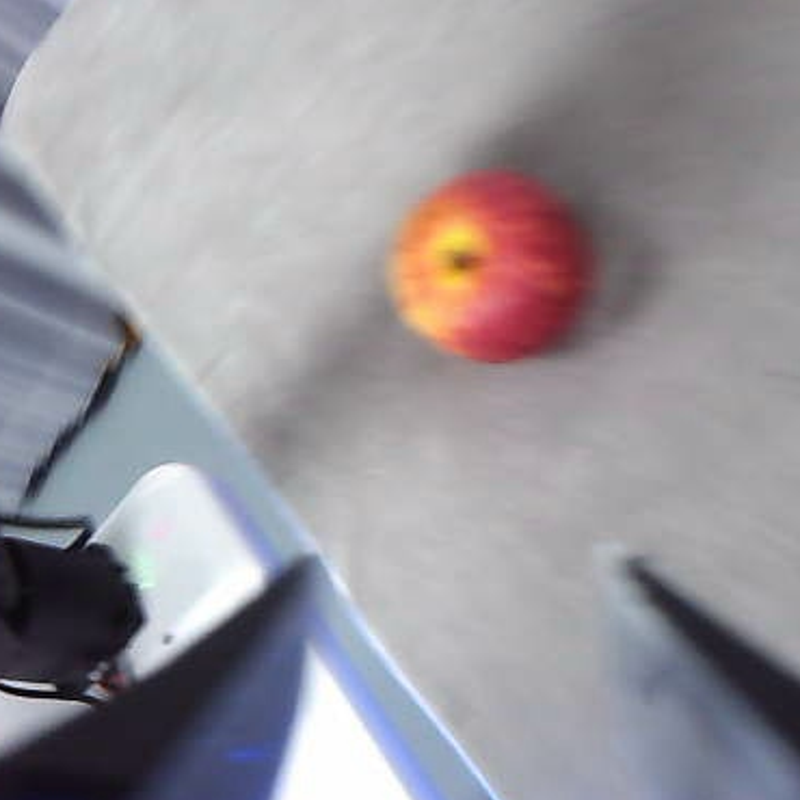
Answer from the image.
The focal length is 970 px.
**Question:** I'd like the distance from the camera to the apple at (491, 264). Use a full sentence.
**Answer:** The z-distance from the camera to the apple at (491, 264) is 35 centimetres.

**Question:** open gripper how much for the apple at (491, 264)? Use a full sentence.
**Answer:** The width across the apple at (491, 264) works out to 8 centimetres.

